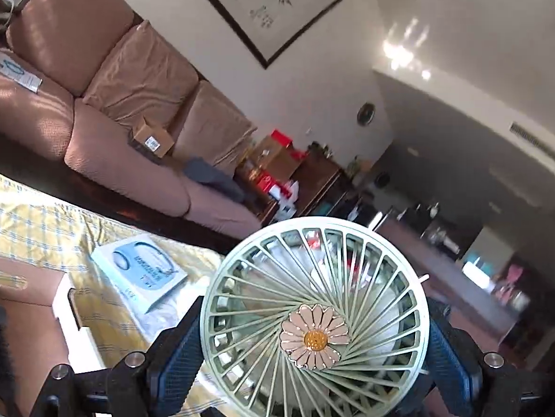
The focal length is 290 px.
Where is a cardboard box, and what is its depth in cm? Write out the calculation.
Location: (269, 154)
Opposite edges: (266, 171), (284, 147)
Apparent size = √((284 - 266)² + (171 - 147)²) = 30 px
Physical size ≈ 25.9 cm
Depth = focal length × physical size / apparent size = 290 × 25.9 / 30 = 250.4 cm
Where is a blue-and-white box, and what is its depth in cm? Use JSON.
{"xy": [136, 265], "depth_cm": 44.4}
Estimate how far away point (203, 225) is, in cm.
136.3
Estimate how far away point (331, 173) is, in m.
2.87
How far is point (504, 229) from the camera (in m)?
3.62
